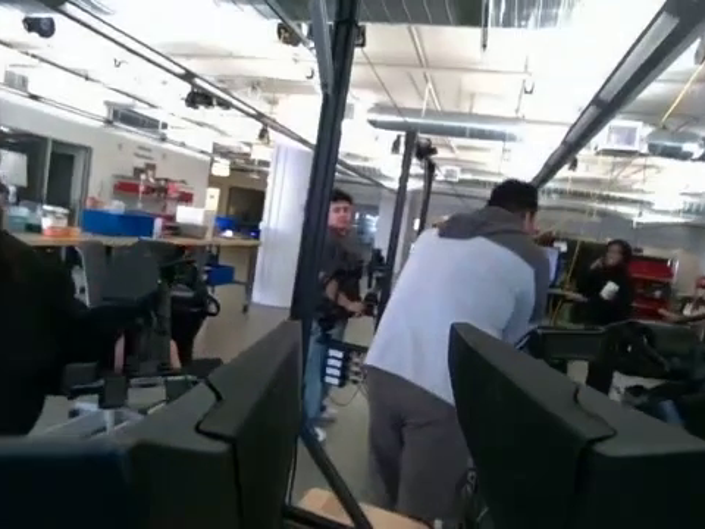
The camera is separated from pixel <432, 124> by 5.15 m.
The photo places pixel <577, 419> at a depth of 0.07 m.
Depth-wise, of pixel <332, 143> and pixel <458, 476>, the nearer is pixel <332, 143>.
Depth-wise, of pixel <238, 368> and pixel <469, 124>, the nearer is pixel <238, 368>.
Measured from the camera, pixel <234, 328> is 4.97 m away.
